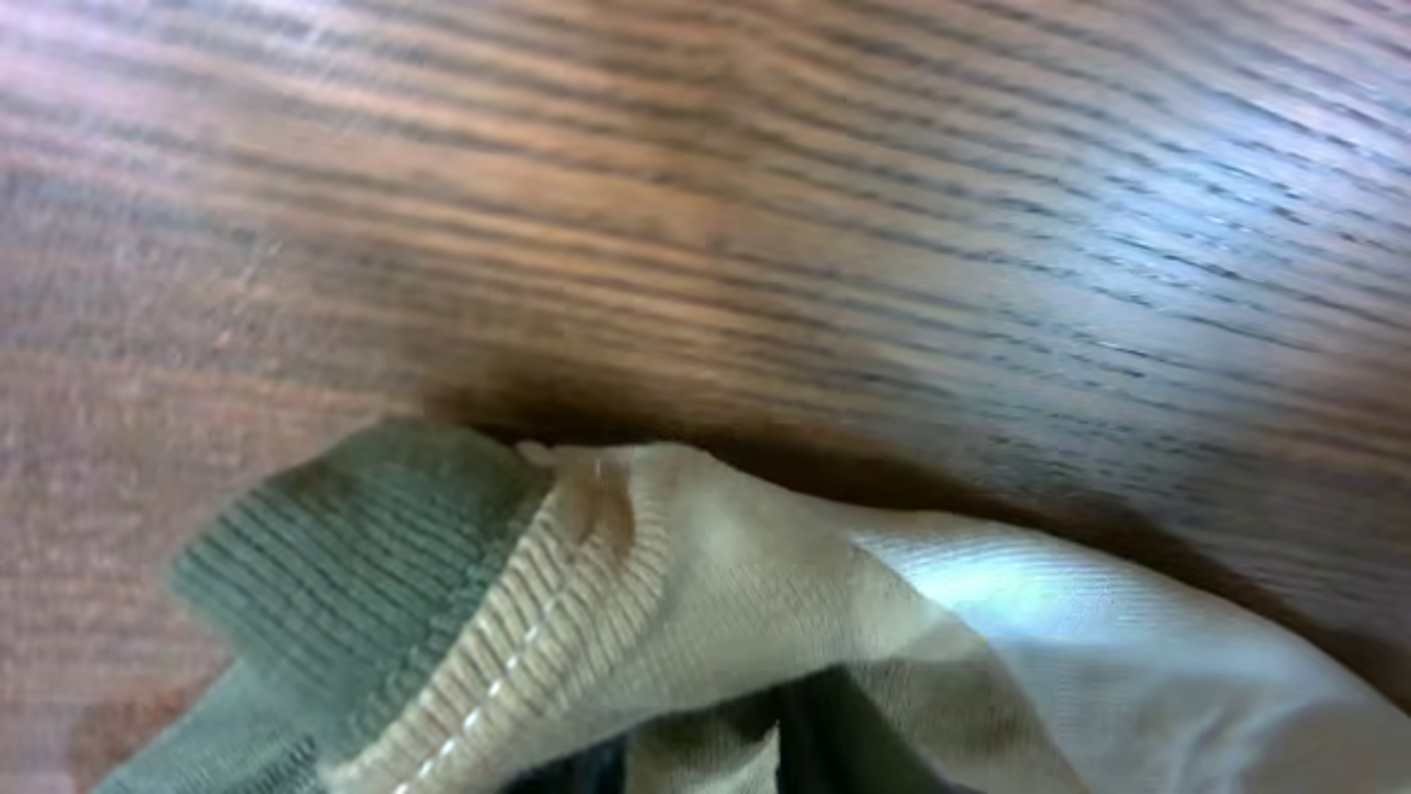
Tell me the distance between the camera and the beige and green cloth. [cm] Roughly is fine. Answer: approximately 6 cm
